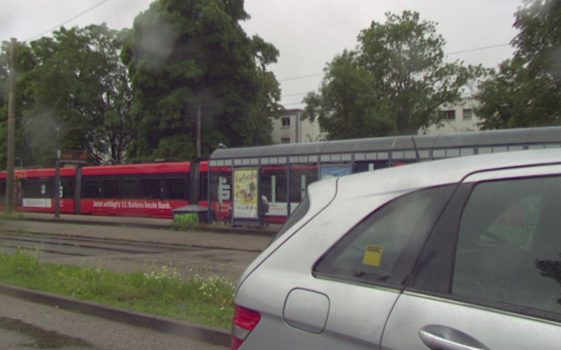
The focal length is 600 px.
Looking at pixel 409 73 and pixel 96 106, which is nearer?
pixel 96 106

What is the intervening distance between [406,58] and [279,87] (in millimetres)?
18462

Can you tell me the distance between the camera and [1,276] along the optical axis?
894cm

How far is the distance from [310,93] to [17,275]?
4576cm

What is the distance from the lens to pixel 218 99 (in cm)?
4985

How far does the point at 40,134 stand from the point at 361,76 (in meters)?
29.6

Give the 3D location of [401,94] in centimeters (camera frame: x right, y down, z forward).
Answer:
(1245, -806, 6250)

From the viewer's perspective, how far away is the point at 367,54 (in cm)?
6303

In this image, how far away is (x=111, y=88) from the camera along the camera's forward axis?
2154 inches

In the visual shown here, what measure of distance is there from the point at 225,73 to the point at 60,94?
58.6 ft

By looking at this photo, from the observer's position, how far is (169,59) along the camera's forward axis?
154 feet

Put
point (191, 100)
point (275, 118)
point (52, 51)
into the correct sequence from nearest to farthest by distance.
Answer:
point (191, 100), point (52, 51), point (275, 118)

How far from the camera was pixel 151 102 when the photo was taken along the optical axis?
46087 millimetres

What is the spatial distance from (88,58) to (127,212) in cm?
2526

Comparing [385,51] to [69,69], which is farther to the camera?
[385,51]

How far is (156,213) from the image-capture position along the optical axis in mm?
33500

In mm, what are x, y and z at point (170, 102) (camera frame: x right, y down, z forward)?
(-8327, -5327, 44472)

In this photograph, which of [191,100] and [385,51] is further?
[385,51]

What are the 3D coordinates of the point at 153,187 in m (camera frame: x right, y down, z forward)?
(-8.01, 0.76, 37.20)

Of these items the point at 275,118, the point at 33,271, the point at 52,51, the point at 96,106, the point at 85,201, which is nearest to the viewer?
the point at 33,271

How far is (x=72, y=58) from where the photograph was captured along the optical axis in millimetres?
56147

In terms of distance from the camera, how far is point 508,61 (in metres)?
60.0

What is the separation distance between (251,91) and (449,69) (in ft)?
94.5
